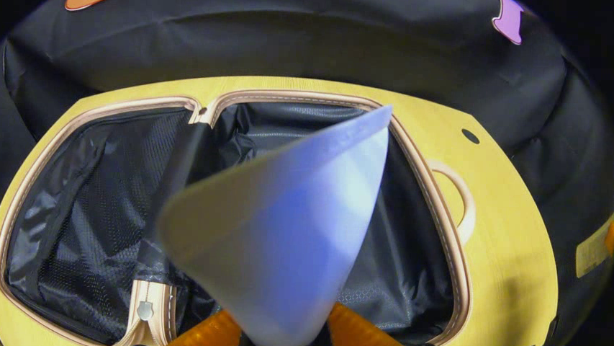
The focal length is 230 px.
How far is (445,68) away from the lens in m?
0.411

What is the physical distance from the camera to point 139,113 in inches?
9.02

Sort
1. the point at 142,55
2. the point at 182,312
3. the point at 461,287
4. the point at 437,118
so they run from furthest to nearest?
the point at 437,118 → the point at 142,55 → the point at 461,287 → the point at 182,312

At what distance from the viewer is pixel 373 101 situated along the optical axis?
0.285 metres

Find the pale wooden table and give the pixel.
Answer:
(520,251)

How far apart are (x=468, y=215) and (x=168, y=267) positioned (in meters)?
0.369

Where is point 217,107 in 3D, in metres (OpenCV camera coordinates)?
(-0.097, -0.086, 0.232)

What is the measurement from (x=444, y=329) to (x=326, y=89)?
468 mm

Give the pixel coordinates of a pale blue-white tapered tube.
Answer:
(278, 230)

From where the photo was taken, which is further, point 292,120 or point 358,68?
point 358,68

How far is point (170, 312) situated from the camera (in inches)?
3.64

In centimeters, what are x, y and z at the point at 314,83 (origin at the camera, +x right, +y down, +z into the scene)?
(1.8, -21.1, 44.4)

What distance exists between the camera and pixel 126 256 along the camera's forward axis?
0.139m

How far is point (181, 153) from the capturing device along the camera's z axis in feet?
0.576

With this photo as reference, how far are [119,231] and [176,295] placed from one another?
10.8 centimetres

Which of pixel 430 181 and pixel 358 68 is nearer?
pixel 430 181

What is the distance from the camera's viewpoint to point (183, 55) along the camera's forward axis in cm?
35.6

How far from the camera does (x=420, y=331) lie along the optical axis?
0.133 metres

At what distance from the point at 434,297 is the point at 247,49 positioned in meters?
0.507
